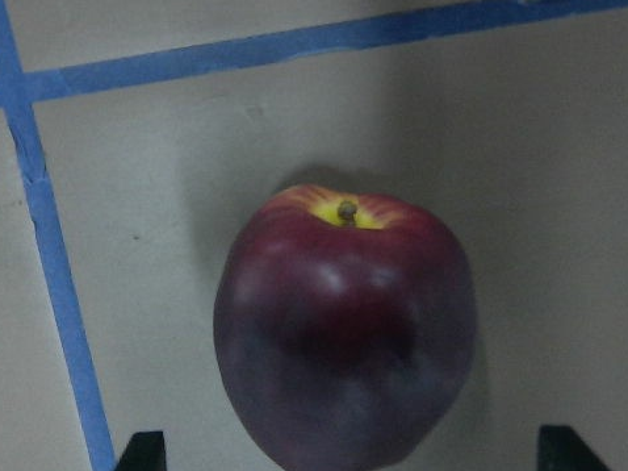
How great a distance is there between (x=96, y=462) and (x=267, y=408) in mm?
99

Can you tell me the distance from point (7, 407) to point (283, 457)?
11.3 centimetres

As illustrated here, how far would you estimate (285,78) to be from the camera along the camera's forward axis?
0.194 meters

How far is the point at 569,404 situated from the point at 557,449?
9.7 cm

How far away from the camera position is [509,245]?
209 mm

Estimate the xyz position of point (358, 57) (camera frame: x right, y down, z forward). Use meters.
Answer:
(0.014, -0.057, 0.193)

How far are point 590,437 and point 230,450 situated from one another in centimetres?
13.2

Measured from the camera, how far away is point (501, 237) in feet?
0.683

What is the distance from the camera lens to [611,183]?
0.671 ft

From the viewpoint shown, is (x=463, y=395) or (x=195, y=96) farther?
(x=463, y=395)

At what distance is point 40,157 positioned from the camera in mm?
198

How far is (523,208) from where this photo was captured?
0.206 meters

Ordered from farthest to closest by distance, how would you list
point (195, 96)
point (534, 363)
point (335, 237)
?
point (534, 363) → point (195, 96) → point (335, 237)

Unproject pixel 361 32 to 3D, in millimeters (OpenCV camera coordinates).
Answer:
(15, -64, 191)

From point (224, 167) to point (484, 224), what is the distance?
0.294ft

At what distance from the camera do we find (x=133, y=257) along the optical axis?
0.207 m

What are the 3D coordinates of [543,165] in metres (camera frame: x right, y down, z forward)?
(0.076, -0.023, 0.203)

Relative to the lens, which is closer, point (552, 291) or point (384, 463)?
point (384, 463)

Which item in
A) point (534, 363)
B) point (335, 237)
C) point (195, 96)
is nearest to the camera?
point (335, 237)

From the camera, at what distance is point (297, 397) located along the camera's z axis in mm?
160

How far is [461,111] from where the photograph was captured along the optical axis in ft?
0.649

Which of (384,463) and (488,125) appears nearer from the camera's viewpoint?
(384,463)

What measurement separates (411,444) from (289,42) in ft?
0.416
